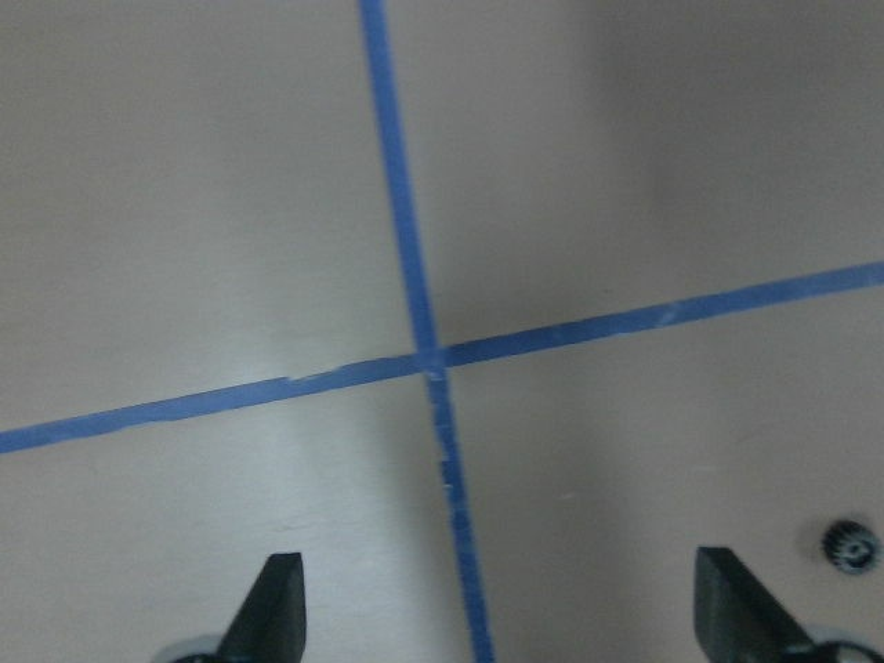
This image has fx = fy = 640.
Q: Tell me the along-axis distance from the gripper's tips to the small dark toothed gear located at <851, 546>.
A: 0.12 m.
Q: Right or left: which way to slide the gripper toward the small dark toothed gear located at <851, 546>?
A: I'd say right.
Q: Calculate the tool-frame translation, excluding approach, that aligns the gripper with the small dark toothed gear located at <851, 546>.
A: Shift 0.17 m to the right and 0.05 m down.
